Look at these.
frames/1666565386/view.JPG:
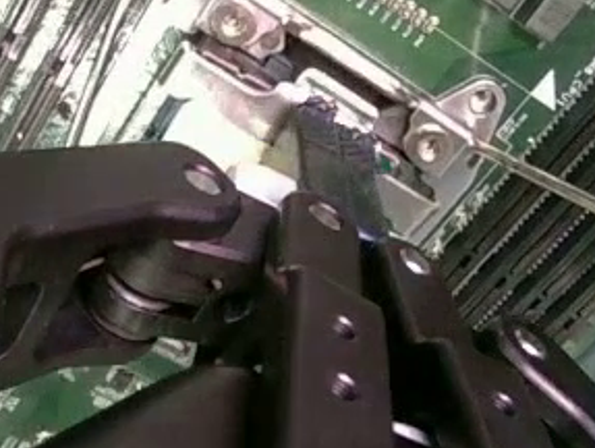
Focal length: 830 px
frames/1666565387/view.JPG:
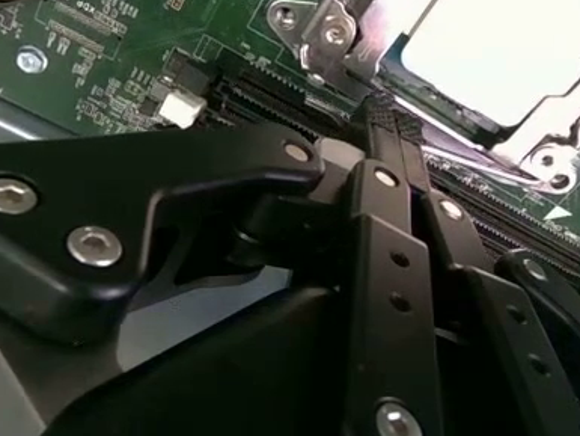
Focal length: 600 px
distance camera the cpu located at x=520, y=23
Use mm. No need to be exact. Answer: 138 millimeters
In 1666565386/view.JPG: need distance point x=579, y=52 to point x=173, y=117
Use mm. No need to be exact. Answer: 81 millimeters
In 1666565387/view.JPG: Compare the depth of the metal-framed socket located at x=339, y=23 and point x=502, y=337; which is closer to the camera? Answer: Point x=502, y=337
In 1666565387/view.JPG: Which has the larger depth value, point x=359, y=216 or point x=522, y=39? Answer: Point x=522, y=39
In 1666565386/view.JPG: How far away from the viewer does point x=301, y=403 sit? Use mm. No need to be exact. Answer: 76 millimeters
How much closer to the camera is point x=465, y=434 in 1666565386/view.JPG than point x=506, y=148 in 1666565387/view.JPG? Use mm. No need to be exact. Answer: 72 millimeters
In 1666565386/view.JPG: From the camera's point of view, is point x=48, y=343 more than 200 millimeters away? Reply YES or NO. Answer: NO
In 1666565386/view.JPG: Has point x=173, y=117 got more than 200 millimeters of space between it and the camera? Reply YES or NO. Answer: NO
